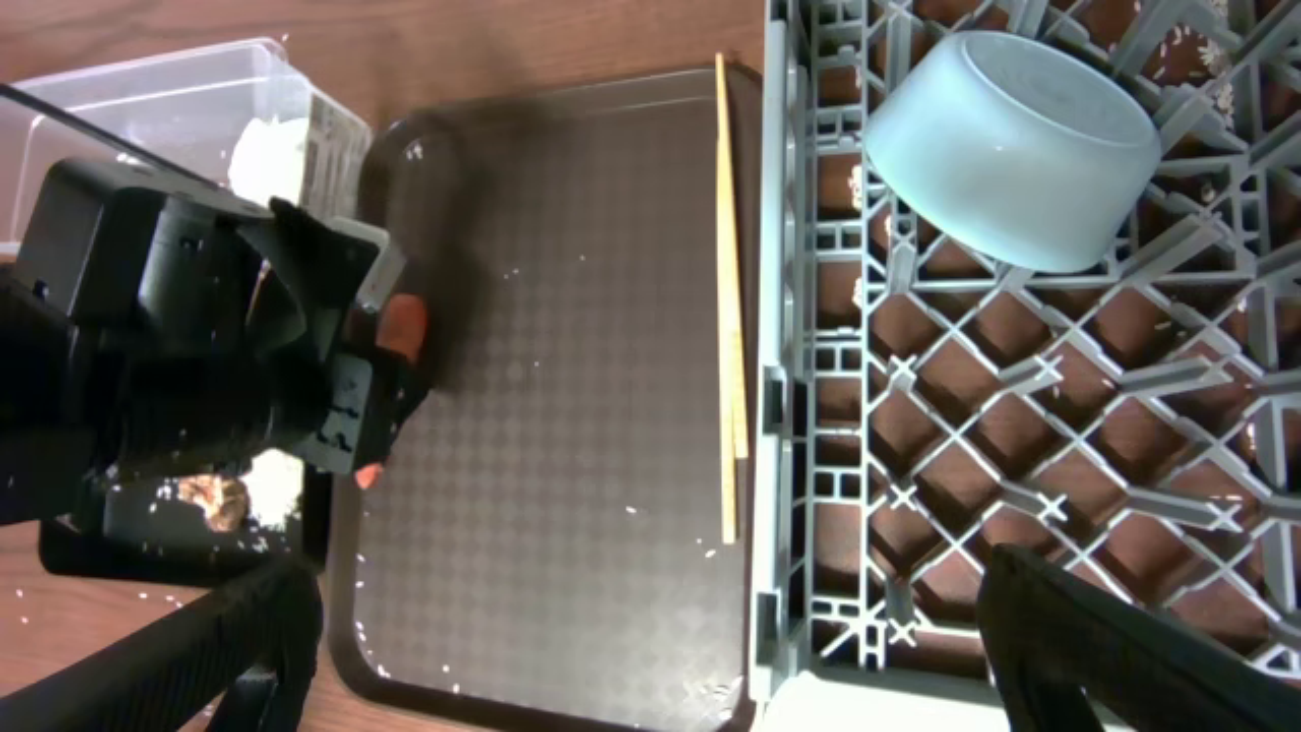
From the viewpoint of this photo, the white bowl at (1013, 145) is 241 mm away.
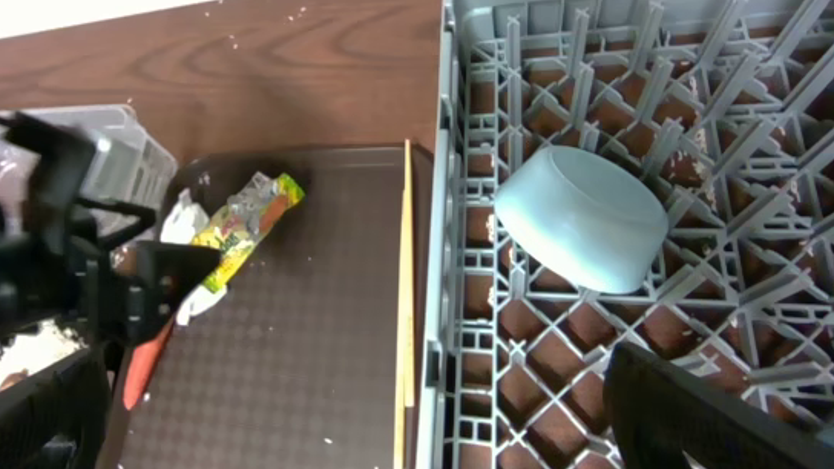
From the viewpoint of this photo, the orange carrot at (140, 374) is 470 mm away.
